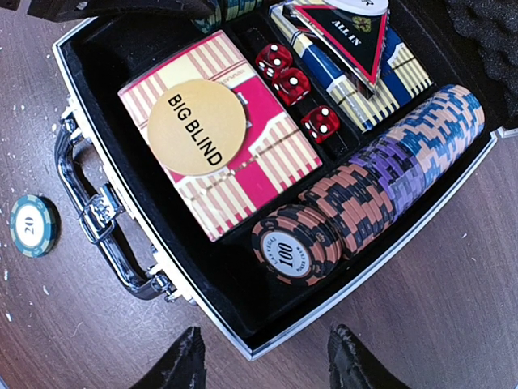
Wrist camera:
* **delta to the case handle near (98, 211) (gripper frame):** 83 millimetres to the left / 31 millimetres up / 43 millimetres forward
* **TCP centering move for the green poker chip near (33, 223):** 145 millimetres to the left / 17 millimetres up
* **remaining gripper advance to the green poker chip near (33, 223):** 48 millimetres
